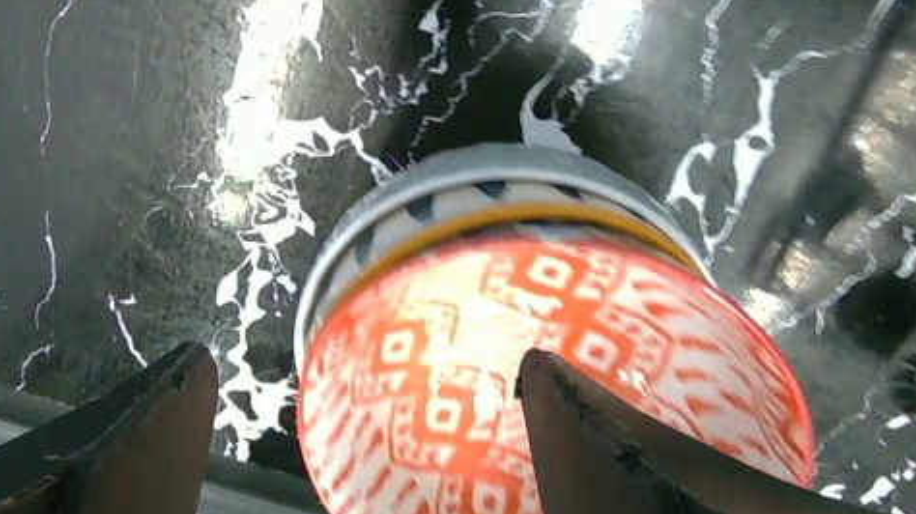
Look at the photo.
<question>would 1.2cm of forward travel leave the gripper short of the red-pink patterned bowl near (410, 422)
1) No 2) Yes</question>
<answer>2</answer>
<question>How far left or right should I steer the arm to line up with the red-pink patterned bowl near (410, 422)?</question>
<answer>Right by 1.0cm</answer>
